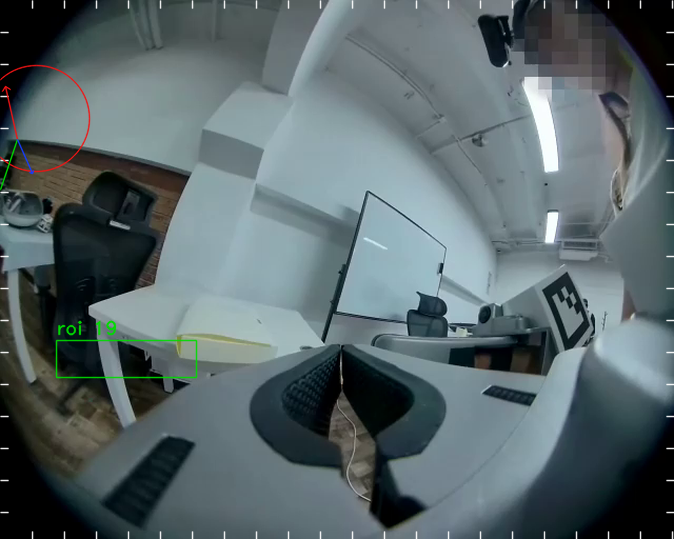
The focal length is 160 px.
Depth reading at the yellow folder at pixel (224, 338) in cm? Depth: 30.4 cm.
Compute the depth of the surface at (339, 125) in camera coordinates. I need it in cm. The depth is 112.2 cm.
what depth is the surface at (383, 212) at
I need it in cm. Estimated at 115.9 cm.
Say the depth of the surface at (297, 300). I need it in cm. Somewhere near 119.1 cm.
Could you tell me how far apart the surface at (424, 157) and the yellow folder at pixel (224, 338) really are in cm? approx 253.7 cm
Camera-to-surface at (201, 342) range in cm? I'd say 26.7 cm.
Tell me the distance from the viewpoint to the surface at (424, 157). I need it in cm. The surface at (424, 157) sits about 168.4 cm away.
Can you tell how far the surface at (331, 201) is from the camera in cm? About 112.6 cm.
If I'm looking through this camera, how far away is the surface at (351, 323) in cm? It's roughly 141.3 cm from the lens.
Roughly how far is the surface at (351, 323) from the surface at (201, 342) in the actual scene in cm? Close to 127.4 cm.
